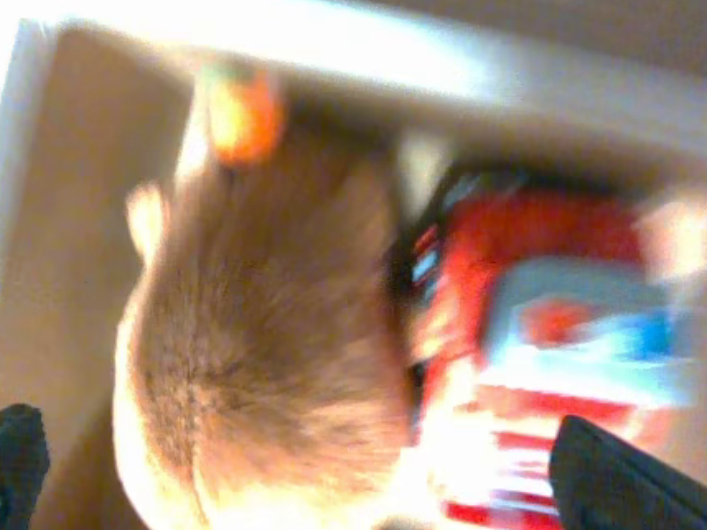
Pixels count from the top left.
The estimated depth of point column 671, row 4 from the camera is 6.9 inches.
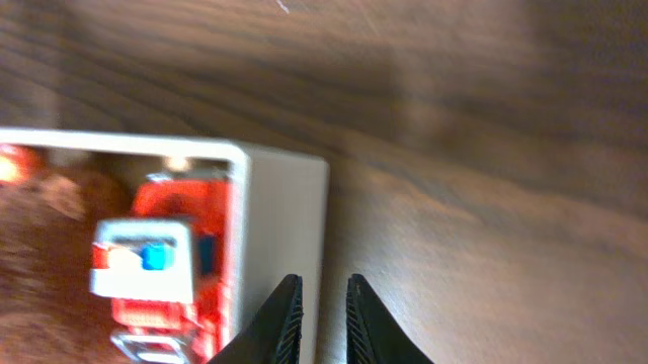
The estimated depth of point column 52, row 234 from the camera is 5.6 inches.
